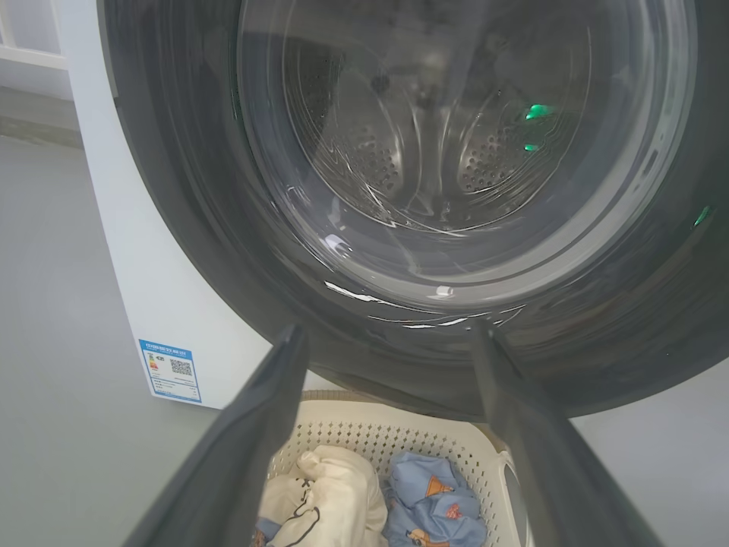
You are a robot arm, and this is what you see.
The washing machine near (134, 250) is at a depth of 15.9 in.
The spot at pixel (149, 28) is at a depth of 10.6 in.
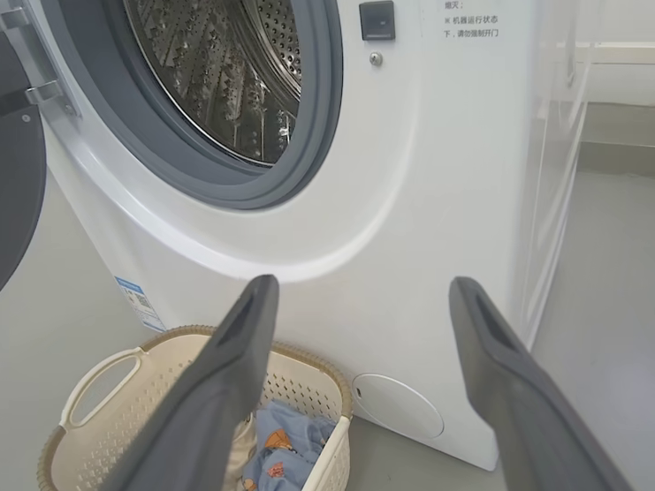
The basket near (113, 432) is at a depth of 20.1 in.
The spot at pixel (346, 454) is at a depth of 16.7 in.
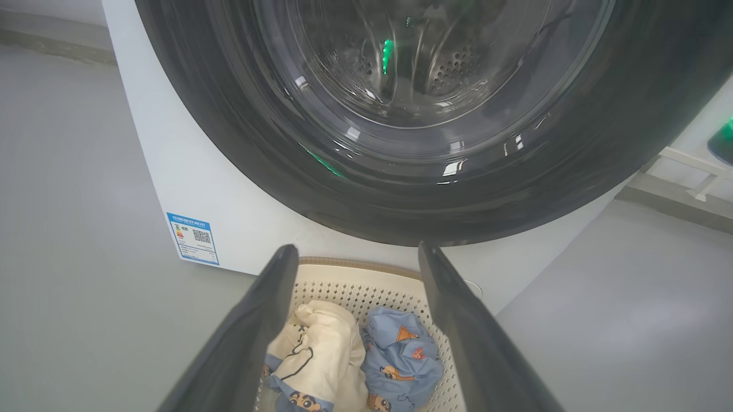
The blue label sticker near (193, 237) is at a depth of 17.8 in.
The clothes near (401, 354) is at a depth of 15.6 in.
